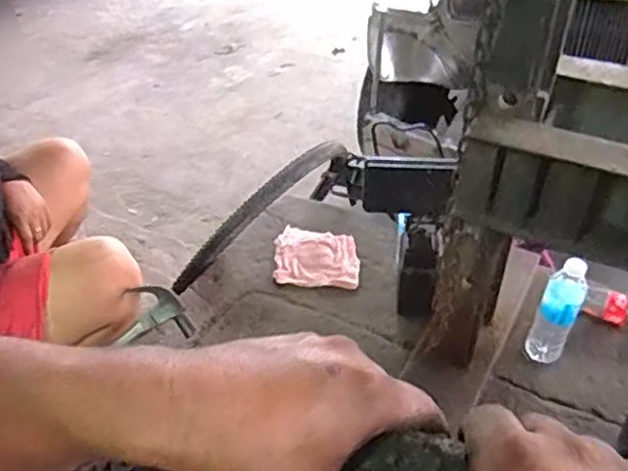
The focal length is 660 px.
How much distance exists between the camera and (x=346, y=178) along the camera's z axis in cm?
171.2

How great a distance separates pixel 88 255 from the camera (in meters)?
1.065

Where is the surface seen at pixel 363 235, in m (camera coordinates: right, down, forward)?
(0.109, 0.001, 1.443)

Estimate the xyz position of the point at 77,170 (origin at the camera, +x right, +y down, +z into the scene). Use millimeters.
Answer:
(-467, -129, 1286)

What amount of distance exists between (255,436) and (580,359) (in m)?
1.060

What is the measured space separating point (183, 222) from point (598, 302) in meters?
1.975

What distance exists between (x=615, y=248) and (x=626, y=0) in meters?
1.787

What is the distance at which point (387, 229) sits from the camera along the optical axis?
4.669 feet

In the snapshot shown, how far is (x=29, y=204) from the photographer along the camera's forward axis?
1.115 m

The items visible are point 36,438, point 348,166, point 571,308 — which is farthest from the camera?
point 348,166

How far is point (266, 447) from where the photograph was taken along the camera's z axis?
0.956 feet

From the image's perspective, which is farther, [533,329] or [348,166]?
[348,166]

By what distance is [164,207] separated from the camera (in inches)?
114.25

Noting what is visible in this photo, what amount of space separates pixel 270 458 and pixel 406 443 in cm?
7.8

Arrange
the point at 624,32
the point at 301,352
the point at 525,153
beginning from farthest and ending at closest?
the point at 624,32, the point at 525,153, the point at 301,352

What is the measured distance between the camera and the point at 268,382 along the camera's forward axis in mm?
308

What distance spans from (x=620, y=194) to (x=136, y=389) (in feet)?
2.080

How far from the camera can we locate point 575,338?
1.251 meters

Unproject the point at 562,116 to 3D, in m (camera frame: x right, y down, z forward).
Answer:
(0.341, -0.163, 0.916)

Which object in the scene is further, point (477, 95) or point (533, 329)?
point (533, 329)

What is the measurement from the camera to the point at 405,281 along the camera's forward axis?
1226 millimetres

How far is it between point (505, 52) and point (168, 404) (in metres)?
0.633

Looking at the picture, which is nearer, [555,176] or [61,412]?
[61,412]
